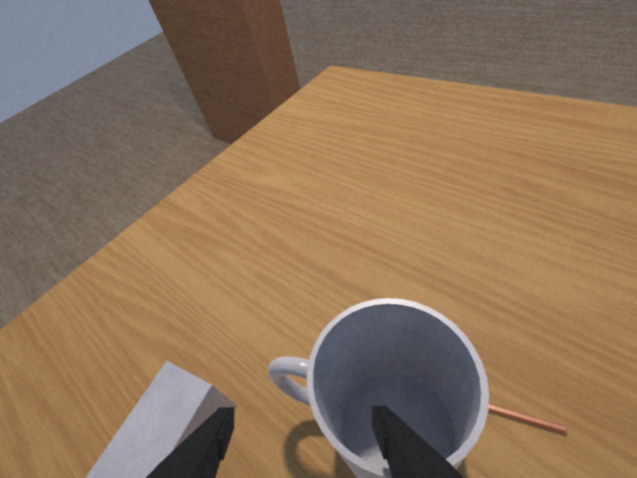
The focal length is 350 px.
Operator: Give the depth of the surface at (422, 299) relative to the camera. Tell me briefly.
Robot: About 31.0 cm.
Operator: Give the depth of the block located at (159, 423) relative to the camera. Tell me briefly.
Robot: About 23.0 cm.
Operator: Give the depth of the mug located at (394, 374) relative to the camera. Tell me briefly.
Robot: About 26.9 cm.
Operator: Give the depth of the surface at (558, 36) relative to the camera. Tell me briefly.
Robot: About 227.1 cm.
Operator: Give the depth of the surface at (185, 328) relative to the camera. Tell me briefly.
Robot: About 33.3 cm.
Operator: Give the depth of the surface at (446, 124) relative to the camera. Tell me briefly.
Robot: About 46.1 cm.
